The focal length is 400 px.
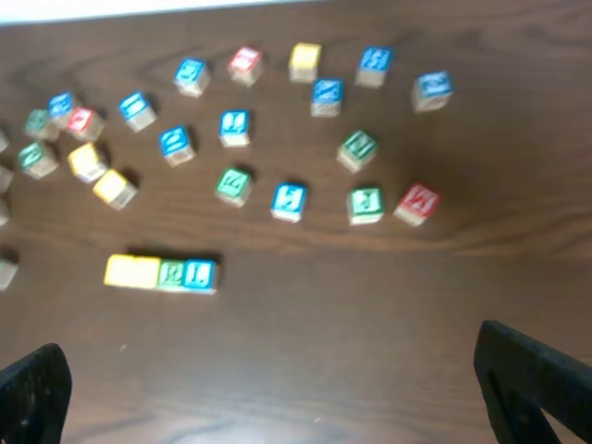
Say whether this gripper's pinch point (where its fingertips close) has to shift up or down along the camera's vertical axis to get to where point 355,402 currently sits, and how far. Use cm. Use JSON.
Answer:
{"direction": "down", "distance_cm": 14.6}

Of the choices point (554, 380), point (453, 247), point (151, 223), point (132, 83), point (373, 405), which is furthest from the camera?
point (132, 83)

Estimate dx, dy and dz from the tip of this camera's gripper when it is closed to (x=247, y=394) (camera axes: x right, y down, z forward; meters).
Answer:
(-0.042, 0.145, 0.319)

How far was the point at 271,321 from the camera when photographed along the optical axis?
43.1 cm

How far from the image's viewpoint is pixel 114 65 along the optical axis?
539mm

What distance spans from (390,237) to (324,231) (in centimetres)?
7.1

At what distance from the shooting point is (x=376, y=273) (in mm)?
438

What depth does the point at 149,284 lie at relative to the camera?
420 mm

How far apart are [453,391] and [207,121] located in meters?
0.408

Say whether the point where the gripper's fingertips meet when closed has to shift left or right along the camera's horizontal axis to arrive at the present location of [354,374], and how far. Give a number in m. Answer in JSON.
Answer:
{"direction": "right", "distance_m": 0.067}

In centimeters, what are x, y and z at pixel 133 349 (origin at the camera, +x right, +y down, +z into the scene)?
(-18.1, 14.3, 43.2)

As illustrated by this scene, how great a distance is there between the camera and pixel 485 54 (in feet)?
1.658

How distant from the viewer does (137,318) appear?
1.446 feet

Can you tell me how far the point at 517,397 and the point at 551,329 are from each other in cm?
39.2

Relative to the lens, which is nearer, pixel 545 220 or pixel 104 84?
pixel 545 220

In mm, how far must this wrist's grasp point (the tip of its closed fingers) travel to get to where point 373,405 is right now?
353

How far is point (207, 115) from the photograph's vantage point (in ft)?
1.661

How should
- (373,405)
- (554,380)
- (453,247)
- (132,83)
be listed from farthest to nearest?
(132,83)
(453,247)
(373,405)
(554,380)

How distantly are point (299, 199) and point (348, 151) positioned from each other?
77 millimetres

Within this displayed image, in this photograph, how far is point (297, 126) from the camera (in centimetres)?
49.3

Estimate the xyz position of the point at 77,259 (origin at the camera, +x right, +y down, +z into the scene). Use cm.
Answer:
(-26.7, 4.6, 46.5)

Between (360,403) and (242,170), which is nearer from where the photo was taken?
(360,403)

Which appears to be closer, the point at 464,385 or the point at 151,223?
the point at 464,385

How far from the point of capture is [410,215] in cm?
43.5

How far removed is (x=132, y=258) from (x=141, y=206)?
78 millimetres

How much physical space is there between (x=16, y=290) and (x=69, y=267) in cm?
7.3

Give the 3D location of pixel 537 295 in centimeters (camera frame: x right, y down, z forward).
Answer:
(24.1, 7.4, 42.3)
